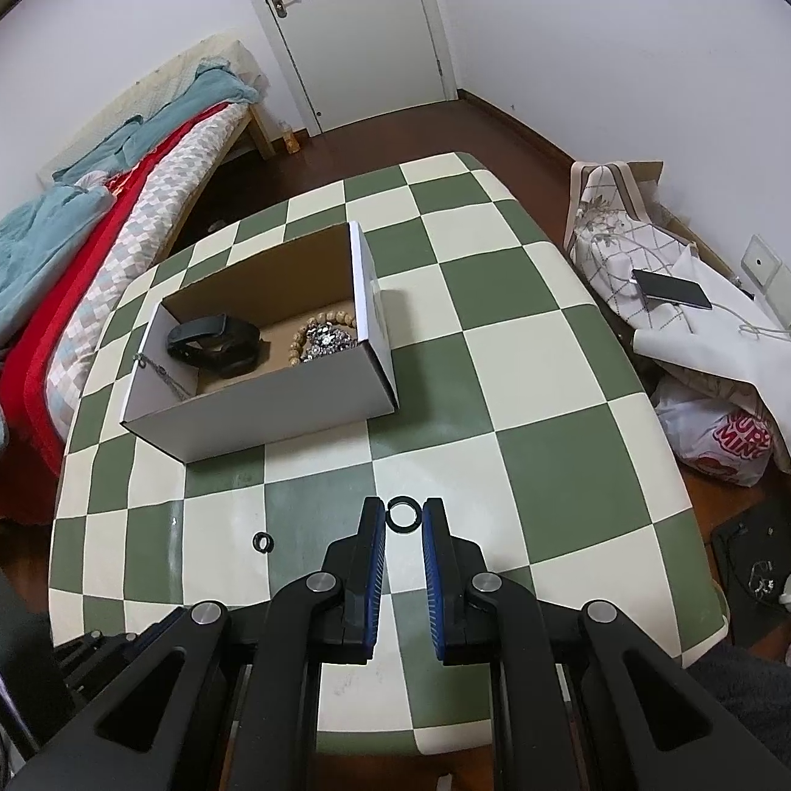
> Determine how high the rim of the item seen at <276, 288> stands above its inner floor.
about 7 centimetres
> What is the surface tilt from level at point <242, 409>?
about 88°
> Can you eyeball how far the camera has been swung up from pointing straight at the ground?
about 34°
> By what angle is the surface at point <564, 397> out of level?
about 0°
